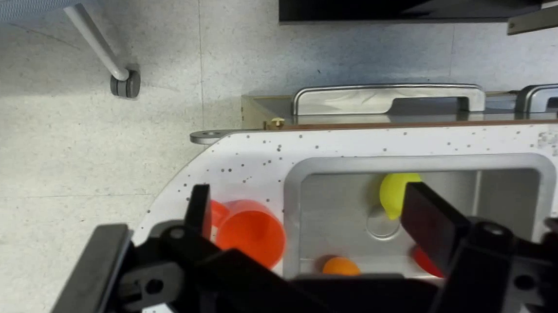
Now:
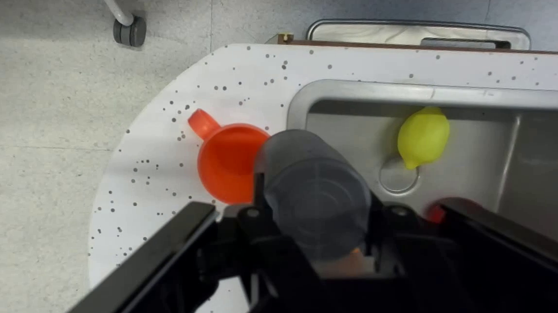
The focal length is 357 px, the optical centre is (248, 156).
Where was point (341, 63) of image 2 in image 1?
[325, 144]
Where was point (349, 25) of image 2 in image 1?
[330, 91]
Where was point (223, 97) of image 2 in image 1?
[229, 177]
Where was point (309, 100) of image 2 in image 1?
[302, 175]
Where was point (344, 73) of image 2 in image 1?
[329, 151]
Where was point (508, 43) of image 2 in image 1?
[466, 98]
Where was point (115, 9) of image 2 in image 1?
[112, 67]
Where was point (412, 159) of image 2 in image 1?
[393, 211]
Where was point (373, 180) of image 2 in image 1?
[361, 228]
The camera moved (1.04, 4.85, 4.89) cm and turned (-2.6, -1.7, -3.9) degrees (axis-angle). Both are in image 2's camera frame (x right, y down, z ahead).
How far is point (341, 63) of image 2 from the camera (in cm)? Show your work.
Same point in image 1: (325, 144)
Lens distortion: small
Corrected for the turn = (325, 144) rotated by (2.6, 1.7, 3.9) degrees = (338, 133)
Shift in y = 133 - 63 = 70 px
Pixels from centre = 133 - 156 = -23 px
Depth = (focal length * move down - pixels from centre * move ahead) / shift = (357 * 4.85 - (-23) * 4.89) / 70 = (1731.45 - (-112.47)) / 70 = 1843.92 / 70 = 26.3 cm
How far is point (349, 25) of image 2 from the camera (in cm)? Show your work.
Same point in image 1: (330, 91)
Lens distortion: small
Corrected for the turn = (330, 91) rotated by (2.6, 1.7, 3.9) degrees = (347, 80)
Shift in y = 80 - 25 = 55 px
Pixels from centre = 80 - 156 = -76 px
Depth = (focal length * move down - pixels from centre * move ahead) / shift = (357 * 4.85 - (-76) * 4.89) / 55 = (1731.45 - (-371.64)) / 55 = 2103.09 / 55 = 38.2 cm
